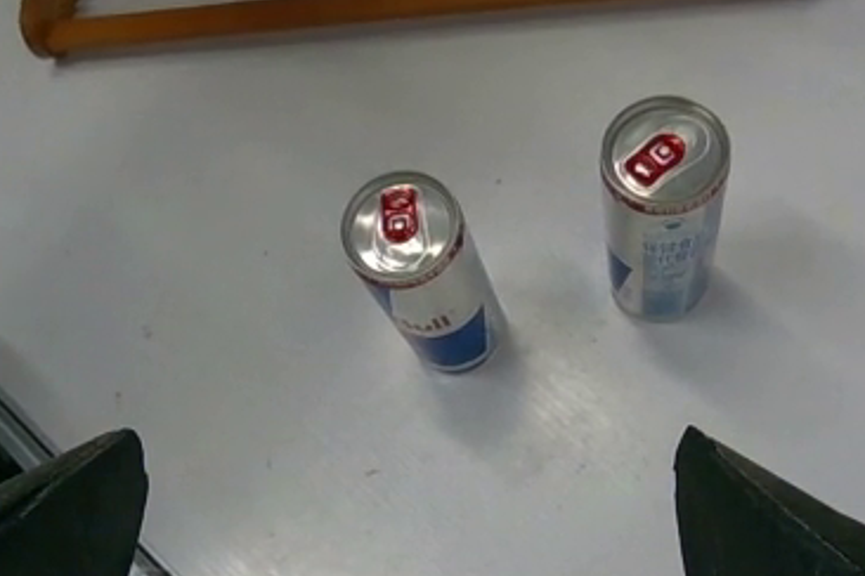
Q1. How far must the end effector move forward until its tips are level with the can @ x=410, y=249? Measure in cm. Answer in JSON.
A1. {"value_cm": 19.3}

